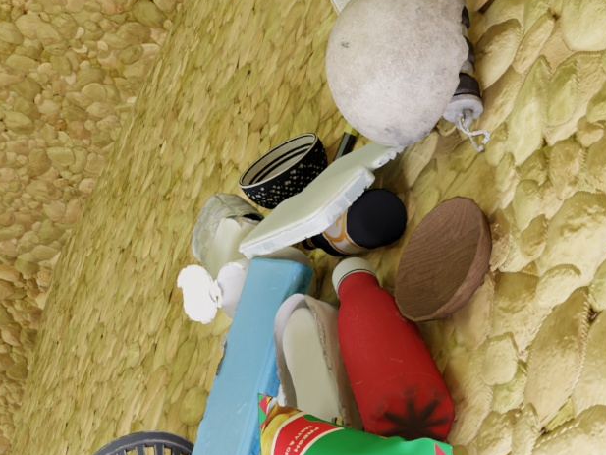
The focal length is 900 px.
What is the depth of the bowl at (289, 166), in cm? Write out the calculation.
Edges: (247, 198), (321, 142)
Actual span across the view ≈ 12.1 cm
Apparent span = √((321 − 247)² + (198 − 142)²) = 93 px
Depth = focal length × actual span / apparent span = 900 × 12.1 / 93 = 117.1 cm
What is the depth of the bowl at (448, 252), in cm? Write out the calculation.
Edges: (482, 210), (402, 314)
Actual span across the view ≈ 11.4 cm
Apparent span = √((482 − 402)² + (314 − 210)²) = 131 px
Depth = focal length × actual span / apparent span = 900 × 11.4 / 131 = 78.3 cm
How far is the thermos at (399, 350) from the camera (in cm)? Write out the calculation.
Edges: (357, 257), (414, 439)
Actual span across the view ≈ 17.1 cm
Apparent span = √((414 − 357)² + (439 − 257)²) = 191 px
Depth = focal length × actual span / apparent span = 900 × 17.1 / 191 = 80.6 cm
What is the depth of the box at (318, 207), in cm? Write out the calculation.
Edges: (247, 258), (391, 146)
Actual span across the view ≈ 19.8 cm
Apparent span = √((391 − 247)² + (258 − 146)²) = 182 px
Depth = focal length × actual span / apparent span = 900 × 19.8 / 182 = 97.9 cm
